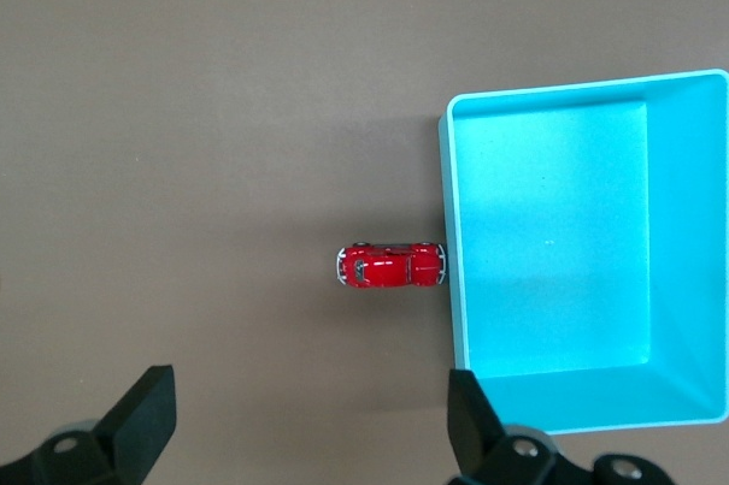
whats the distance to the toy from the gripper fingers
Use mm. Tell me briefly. Something like 305 millimeters.
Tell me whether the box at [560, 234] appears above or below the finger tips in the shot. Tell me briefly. The box at [560, 234] appears above the finger tips in the shot.
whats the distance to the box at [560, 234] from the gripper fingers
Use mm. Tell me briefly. Something like 424 millimeters.
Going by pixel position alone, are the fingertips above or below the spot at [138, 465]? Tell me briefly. The fingertips appear above the spot at [138, 465] in the photo.
